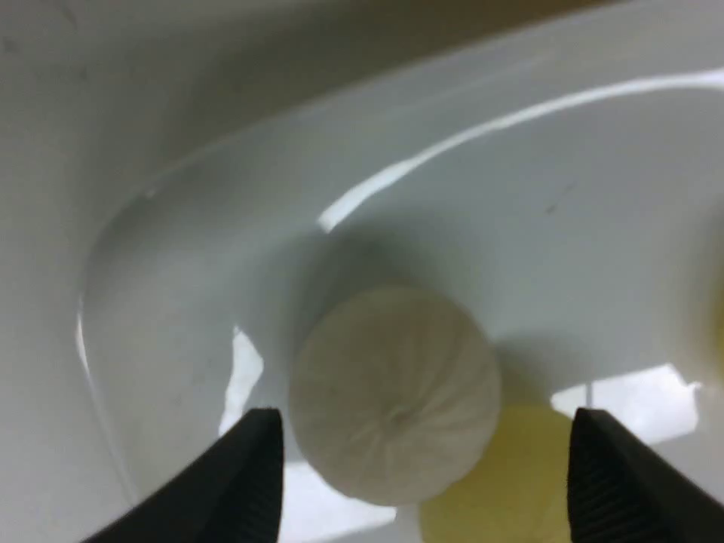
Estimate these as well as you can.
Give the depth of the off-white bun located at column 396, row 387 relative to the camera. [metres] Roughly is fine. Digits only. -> 0.15
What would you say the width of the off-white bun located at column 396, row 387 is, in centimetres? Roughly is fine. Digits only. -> 5
